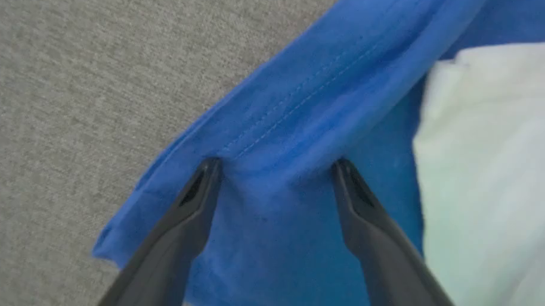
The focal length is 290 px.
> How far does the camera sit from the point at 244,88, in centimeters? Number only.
9.2
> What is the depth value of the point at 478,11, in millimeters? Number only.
87
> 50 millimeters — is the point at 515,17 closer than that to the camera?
no
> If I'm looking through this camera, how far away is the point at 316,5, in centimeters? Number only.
9.2
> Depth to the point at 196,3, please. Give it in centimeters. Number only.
8.9
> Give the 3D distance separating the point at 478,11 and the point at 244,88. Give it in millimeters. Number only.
78
